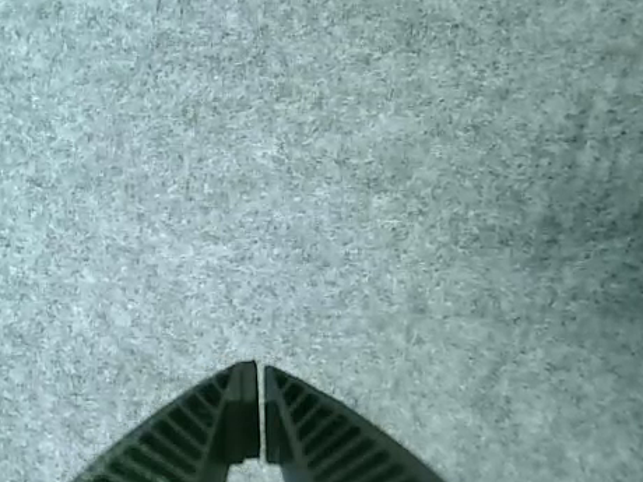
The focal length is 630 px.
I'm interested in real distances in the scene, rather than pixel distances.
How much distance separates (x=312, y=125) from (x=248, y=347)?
3.60 inches

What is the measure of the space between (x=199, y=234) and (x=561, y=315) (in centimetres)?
14.1

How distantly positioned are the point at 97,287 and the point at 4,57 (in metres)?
0.12

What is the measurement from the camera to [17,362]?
0.28m

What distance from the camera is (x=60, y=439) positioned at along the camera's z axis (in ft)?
0.90

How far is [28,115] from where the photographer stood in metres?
0.29

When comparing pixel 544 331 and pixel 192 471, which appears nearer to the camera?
pixel 192 471

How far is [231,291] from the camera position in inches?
10.01

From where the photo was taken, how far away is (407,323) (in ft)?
0.77

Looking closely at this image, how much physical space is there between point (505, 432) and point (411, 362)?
0.131ft

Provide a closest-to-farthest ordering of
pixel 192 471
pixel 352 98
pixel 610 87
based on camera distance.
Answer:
pixel 192 471 → pixel 610 87 → pixel 352 98

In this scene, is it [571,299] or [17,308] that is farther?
[17,308]

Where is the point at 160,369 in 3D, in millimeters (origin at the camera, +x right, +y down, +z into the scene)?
(-68, 54, 262)

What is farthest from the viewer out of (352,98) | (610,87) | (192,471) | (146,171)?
(146,171)

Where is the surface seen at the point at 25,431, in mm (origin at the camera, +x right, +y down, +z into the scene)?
(-135, 87, 280)

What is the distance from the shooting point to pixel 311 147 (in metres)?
0.25

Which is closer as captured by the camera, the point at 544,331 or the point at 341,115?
the point at 544,331

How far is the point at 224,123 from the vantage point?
0.26m

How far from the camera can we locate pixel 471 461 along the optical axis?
0.23 meters

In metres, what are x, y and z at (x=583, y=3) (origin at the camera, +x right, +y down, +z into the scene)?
(0.088, -0.080, 0.222)

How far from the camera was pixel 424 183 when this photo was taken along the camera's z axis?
234mm

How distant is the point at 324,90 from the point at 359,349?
0.10 meters

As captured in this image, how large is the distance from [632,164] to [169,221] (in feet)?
0.57
